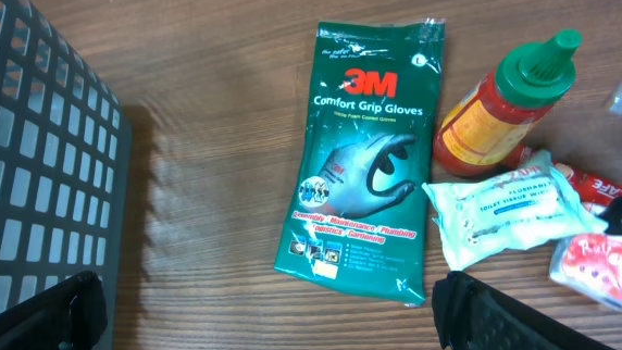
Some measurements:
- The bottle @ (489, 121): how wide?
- About 4.6 cm.
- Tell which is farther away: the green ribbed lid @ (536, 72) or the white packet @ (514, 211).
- The white packet.
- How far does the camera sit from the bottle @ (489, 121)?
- About 25.2 cm.
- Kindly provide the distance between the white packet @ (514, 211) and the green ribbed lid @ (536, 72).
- About 14.0 cm.
